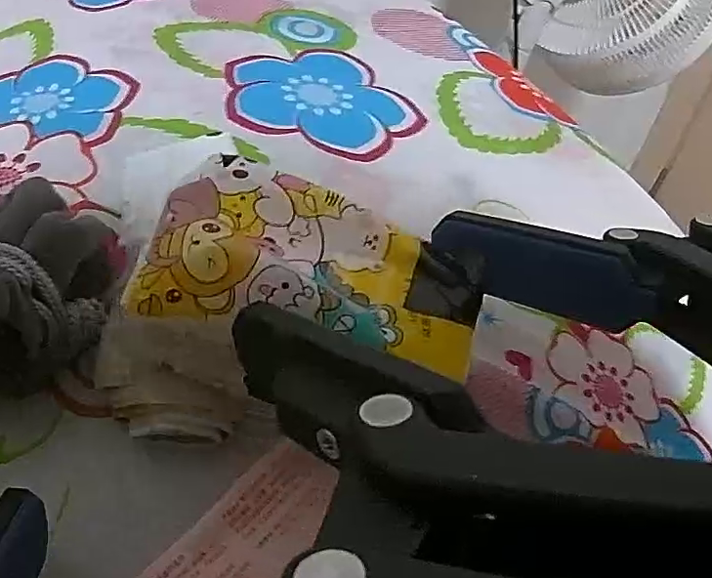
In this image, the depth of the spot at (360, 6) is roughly thirty-two centimetres.
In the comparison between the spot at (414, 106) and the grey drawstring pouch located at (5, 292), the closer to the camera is the grey drawstring pouch located at (5, 292).
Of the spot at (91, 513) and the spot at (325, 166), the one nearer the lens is the spot at (91, 513).
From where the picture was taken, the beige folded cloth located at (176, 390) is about thirteen centimetres away.
